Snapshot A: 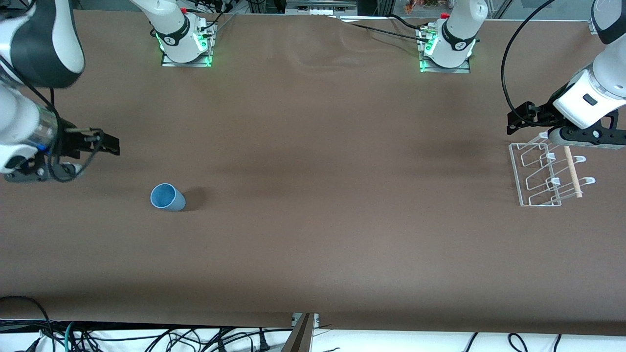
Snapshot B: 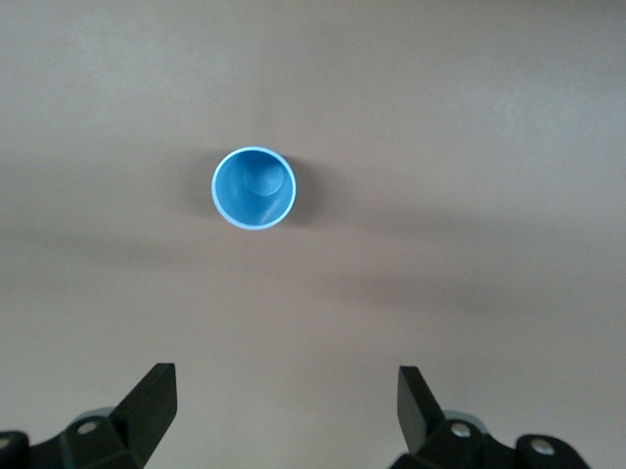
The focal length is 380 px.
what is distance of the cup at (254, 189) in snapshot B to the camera 46.3 cm
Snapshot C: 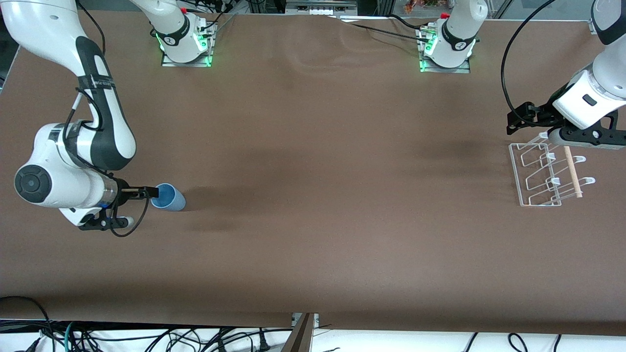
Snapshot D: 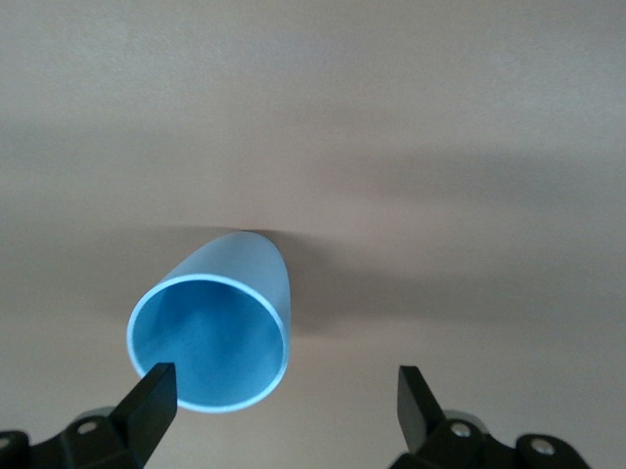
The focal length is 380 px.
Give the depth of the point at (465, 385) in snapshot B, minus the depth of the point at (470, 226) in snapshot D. 28.0 cm
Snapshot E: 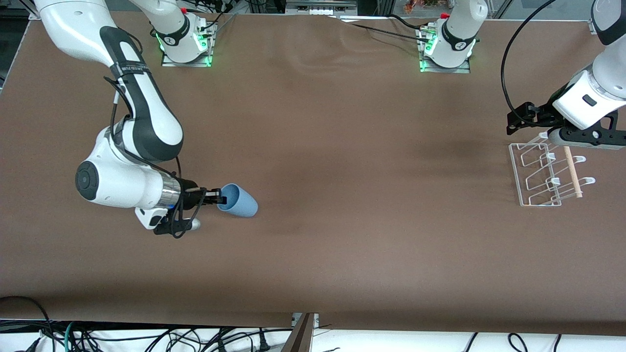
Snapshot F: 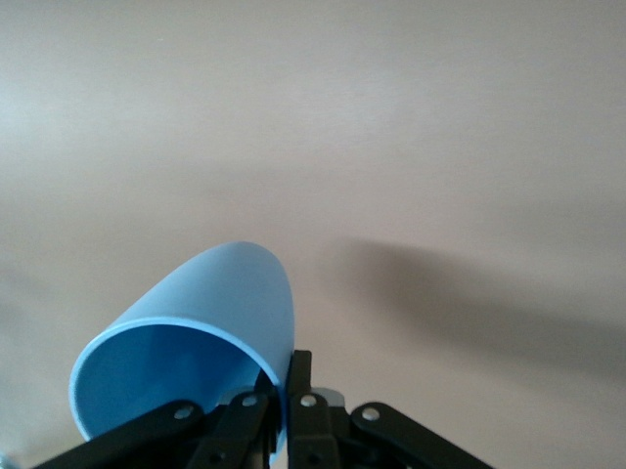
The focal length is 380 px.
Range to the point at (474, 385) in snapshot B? 54.8 cm
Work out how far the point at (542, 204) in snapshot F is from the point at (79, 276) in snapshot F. 55.6 cm
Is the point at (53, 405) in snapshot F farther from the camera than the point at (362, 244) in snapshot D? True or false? true
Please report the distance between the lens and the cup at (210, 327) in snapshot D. 25.1 cm
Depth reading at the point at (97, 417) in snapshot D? 11.0 cm
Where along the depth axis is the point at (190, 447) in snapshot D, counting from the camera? 34.6 cm
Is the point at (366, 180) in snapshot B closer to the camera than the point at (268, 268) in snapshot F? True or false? false
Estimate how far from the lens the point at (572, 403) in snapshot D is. 31.4 cm
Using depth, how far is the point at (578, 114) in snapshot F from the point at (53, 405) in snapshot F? 81.7 cm
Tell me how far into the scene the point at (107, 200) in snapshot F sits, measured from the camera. 45.9 cm
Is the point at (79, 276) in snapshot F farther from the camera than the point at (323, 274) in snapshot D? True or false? true
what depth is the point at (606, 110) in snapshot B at 44.4 cm
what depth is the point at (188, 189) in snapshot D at 26.6 cm
